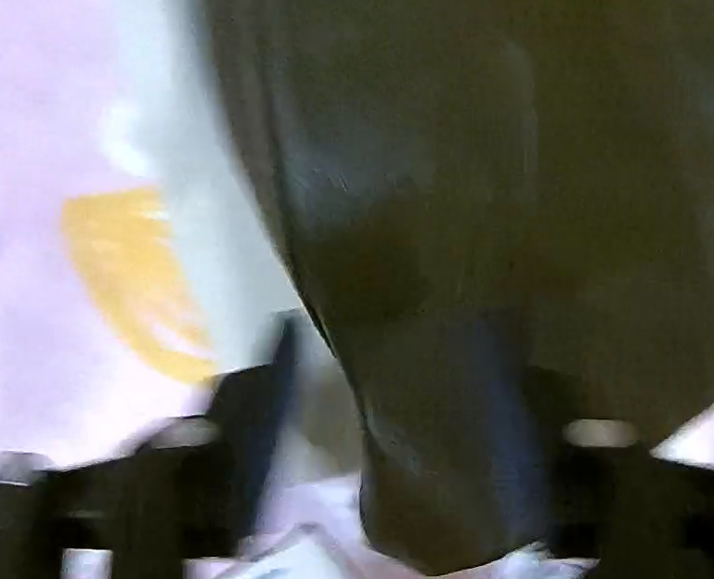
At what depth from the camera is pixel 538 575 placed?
375 millimetres

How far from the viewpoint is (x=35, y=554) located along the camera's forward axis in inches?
2.49

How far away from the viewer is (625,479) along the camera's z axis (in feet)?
0.231

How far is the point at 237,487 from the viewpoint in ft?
0.270

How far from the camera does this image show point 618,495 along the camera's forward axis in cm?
6.8

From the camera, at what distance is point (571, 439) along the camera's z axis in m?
0.082

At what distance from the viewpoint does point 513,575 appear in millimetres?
363

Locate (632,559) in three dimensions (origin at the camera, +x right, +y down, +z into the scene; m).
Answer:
(0.031, 0.033, 0.057)

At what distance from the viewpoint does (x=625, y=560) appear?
56mm

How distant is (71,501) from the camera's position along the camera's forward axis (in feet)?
0.242
